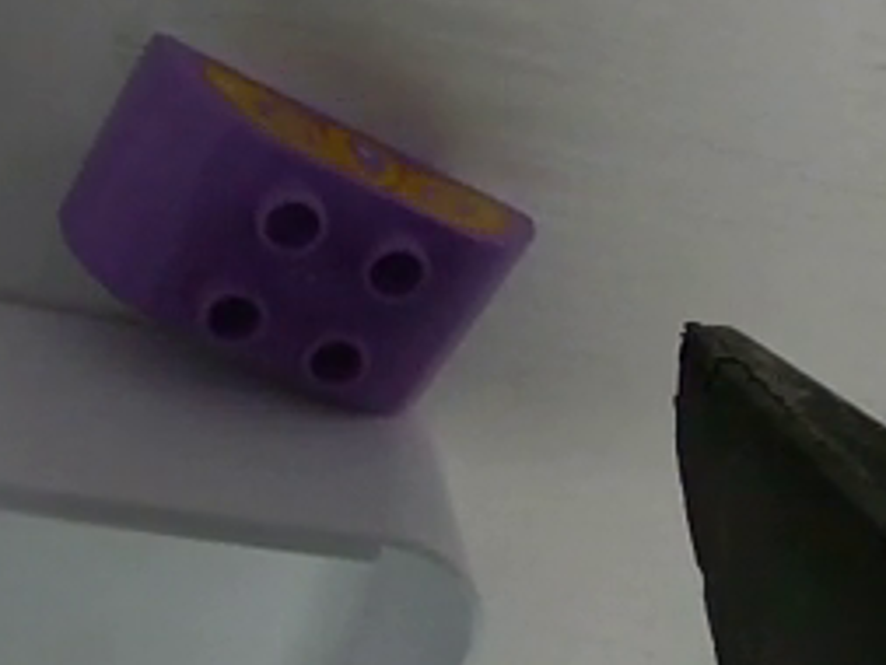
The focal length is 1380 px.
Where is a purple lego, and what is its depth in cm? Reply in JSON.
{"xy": [232, 211], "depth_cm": 18.1}
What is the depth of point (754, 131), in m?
0.208
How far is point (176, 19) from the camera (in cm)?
18.9
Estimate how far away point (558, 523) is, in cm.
24.0
